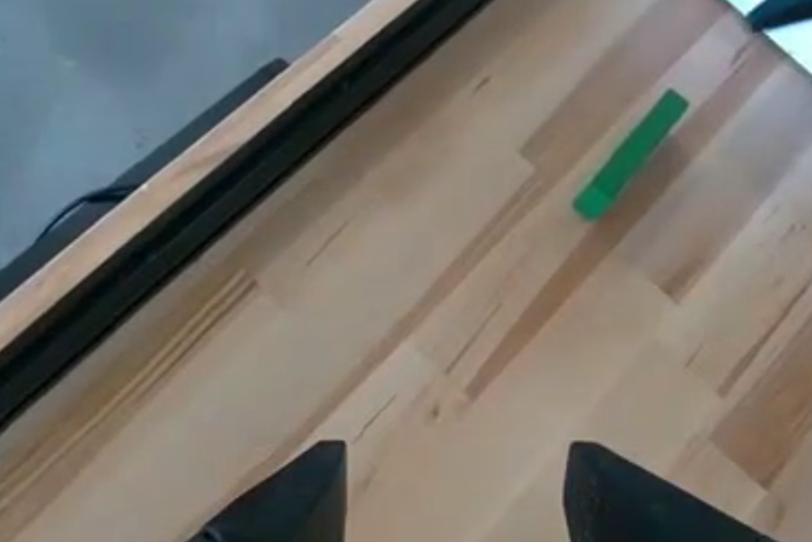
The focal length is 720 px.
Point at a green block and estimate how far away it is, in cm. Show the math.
Position in the image: (607, 184)
Edge pixels: (582, 215), (680, 96)
Apparent size = √((680 − 582)² + (215 − 96)²) = 154 px
Real size ≈ 8.1 cm
Depth = focal length × real size ÷ apparent size = 720 × 8.1 ÷ 154 = 37.9 cm
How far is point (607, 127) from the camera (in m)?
0.386
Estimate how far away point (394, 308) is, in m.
0.344
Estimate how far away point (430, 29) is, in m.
0.375
